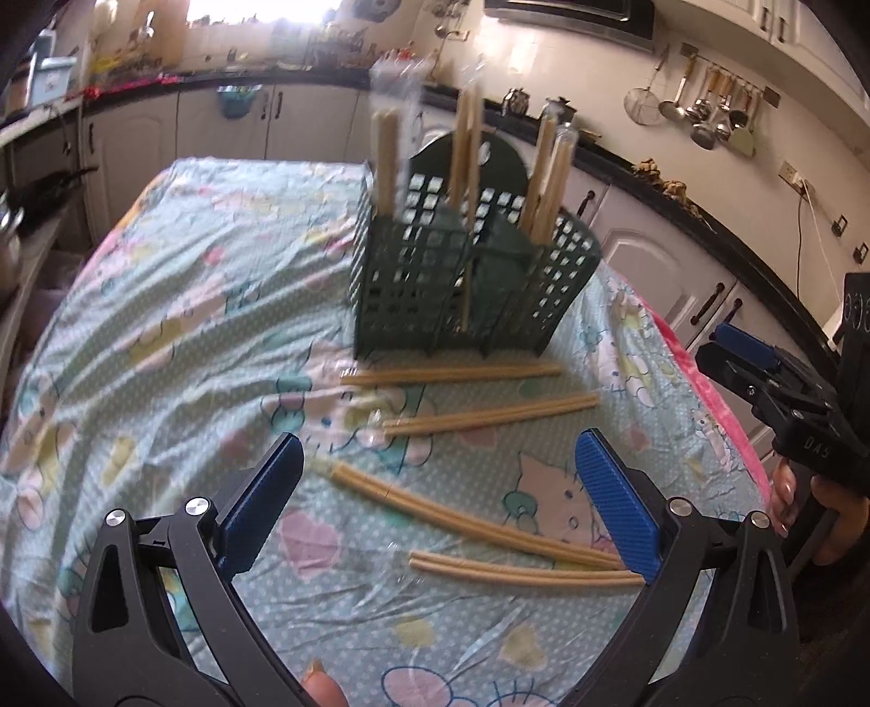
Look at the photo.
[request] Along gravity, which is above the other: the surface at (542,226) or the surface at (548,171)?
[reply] the surface at (548,171)
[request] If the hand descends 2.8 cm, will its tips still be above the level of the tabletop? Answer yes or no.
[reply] yes
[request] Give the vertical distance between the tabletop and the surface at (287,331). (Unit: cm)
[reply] about 0 cm
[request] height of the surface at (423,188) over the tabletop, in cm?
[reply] about 10 cm
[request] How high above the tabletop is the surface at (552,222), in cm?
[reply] about 10 cm
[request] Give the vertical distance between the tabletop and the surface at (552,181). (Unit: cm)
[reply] about 14 cm
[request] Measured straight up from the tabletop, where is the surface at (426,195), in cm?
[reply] about 10 cm
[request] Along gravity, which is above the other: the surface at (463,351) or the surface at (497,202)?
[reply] the surface at (497,202)
